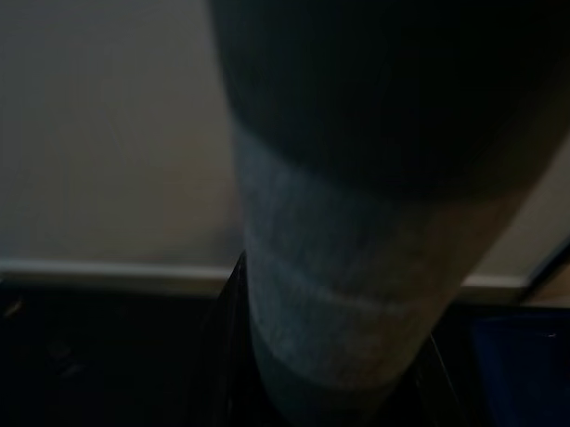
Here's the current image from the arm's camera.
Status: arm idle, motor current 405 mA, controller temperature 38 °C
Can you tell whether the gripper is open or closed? No, it's too dark and the view is too blocked to tell whether the gripper is open or closed.
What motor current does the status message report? The reported motor current is 405 mA.
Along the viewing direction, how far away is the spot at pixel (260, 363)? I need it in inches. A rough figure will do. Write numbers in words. Three inches.
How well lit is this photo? Very dimly lit
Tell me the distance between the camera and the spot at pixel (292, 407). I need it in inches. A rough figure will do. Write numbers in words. Three inches.
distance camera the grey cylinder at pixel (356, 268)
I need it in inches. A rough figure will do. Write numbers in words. Two inches.
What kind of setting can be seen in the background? It looks like an indoor space with a plain pale wall above a dark area.
